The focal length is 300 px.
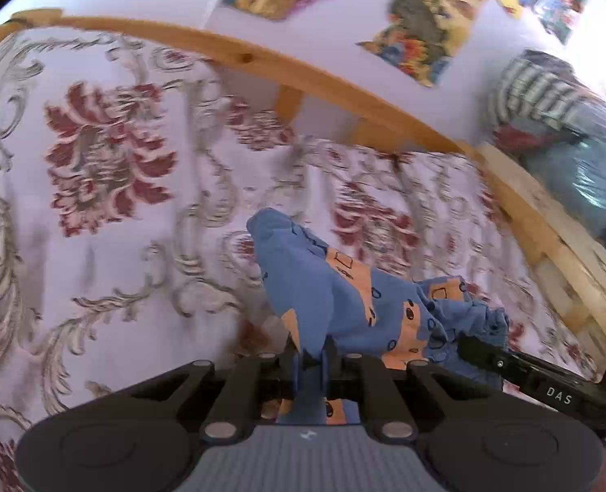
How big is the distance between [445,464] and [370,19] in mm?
699

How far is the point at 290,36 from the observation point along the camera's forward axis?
488 mm

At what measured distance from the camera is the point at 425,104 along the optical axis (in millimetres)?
655

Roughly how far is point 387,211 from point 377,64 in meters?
0.370

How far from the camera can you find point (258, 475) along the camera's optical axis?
43 mm

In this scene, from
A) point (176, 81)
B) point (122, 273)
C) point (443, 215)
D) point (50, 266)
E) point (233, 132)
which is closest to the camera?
point (50, 266)

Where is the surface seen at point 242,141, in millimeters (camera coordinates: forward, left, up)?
(421, 90, 156)

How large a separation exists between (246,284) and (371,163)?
40.0cm

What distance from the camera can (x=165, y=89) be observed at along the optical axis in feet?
0.975

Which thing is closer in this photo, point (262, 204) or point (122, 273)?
point (122, 273)

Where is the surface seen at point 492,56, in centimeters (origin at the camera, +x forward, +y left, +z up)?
(57.2, -50.4, 52.7)

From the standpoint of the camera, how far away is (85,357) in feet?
0.523

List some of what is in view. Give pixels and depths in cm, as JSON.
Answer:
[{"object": "wooden bed rail", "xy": [233, 57], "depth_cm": 43.7}, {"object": "small blue pants", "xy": [306, 280], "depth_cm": 14.5}]

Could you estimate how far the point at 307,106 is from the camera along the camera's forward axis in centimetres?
54.5

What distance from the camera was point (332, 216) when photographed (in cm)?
39.5

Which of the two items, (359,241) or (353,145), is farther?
(353,145)

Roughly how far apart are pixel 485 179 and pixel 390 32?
1.288 feet

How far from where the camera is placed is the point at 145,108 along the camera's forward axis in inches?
10.82
